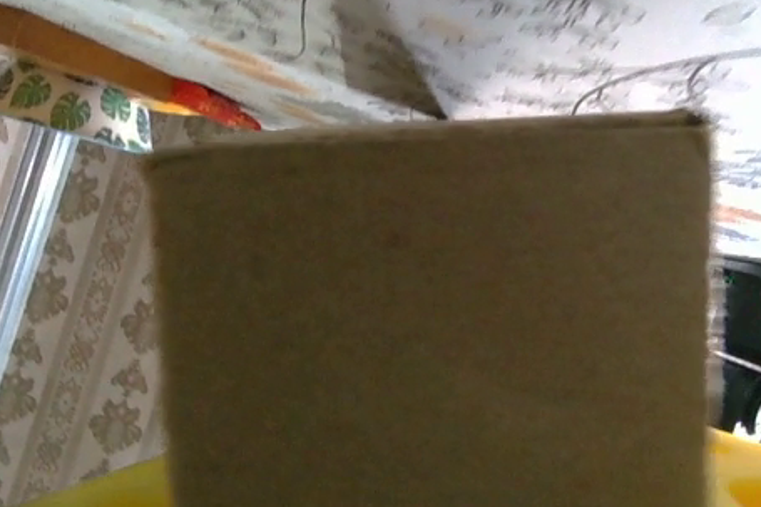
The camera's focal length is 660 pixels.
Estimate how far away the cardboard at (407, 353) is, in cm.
5.3
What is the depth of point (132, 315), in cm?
84.3
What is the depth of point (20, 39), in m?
0.29
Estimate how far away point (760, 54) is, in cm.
8.8
